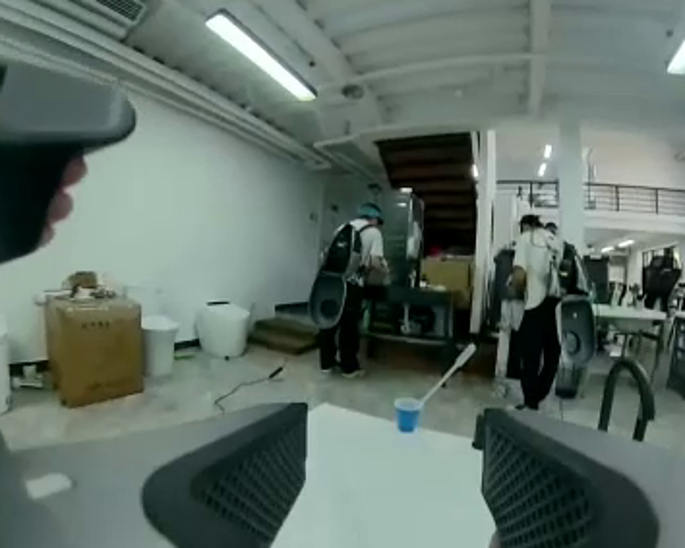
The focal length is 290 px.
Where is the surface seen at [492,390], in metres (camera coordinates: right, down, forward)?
(1.241, 1.005, 2.174)

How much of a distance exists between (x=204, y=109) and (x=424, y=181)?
284.5 centimetres

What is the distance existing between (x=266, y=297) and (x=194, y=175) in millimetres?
1790

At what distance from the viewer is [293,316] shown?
4.08m

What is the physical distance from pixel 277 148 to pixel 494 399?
151.22 inches

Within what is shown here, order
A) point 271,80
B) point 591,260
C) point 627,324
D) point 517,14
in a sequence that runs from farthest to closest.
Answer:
1. point 271,80
2. point 591,260
3. point 627,324
4. point 517,14

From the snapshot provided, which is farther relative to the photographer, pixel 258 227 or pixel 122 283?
pixel 258 227

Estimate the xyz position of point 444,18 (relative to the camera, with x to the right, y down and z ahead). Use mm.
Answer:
(652, -1842, 1594)

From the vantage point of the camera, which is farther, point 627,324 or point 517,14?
point 627,324

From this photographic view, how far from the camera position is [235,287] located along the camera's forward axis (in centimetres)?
358.9

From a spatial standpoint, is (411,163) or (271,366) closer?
(271,366)

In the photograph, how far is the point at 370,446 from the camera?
2.266 feet

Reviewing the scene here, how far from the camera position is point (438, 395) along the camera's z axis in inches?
84.87

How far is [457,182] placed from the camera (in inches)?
141.49

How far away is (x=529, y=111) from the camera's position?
2.20m

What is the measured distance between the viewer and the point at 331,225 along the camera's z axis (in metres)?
4.92

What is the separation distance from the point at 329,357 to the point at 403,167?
2.69 meters

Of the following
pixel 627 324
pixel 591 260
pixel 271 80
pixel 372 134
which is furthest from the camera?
pixel 372 134

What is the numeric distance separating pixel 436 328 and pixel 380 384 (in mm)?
930

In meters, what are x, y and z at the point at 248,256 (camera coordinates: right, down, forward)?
(-1.201, -0.218, 3.735)

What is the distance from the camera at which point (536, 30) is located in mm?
1298

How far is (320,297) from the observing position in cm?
246.0

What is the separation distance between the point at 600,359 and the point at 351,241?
8.477 ft
